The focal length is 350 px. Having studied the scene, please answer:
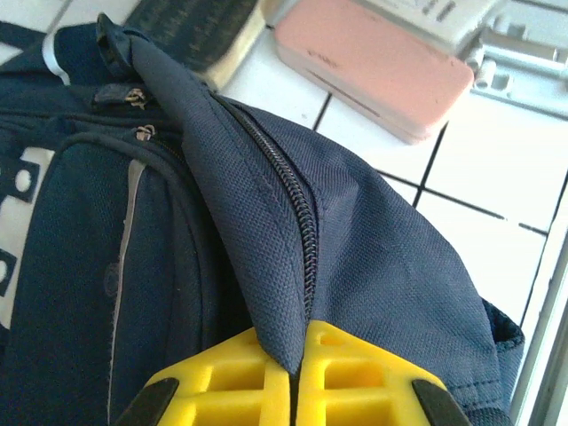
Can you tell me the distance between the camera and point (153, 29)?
13.14 inches

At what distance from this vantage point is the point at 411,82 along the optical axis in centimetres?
27.7

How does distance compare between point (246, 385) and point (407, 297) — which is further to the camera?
point (407, 297)

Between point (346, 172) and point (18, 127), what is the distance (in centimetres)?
23.4

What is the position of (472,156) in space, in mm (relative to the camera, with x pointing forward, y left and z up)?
(284, -155, 48)

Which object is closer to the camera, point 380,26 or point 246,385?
point 246,385

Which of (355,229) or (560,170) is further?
(560,170)

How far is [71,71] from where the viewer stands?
239 mm

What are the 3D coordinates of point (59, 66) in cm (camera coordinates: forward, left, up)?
(24.0, 15.3, 10.3)

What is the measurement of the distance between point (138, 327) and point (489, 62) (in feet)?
1.032

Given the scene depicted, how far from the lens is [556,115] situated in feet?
0.933

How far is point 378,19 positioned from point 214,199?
281mm

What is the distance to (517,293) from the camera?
0.843 feet

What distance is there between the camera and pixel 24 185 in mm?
221

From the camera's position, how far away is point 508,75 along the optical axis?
0.281m

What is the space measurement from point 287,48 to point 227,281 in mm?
258

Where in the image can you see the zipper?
(307, 232)

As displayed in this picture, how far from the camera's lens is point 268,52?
12.88 inches
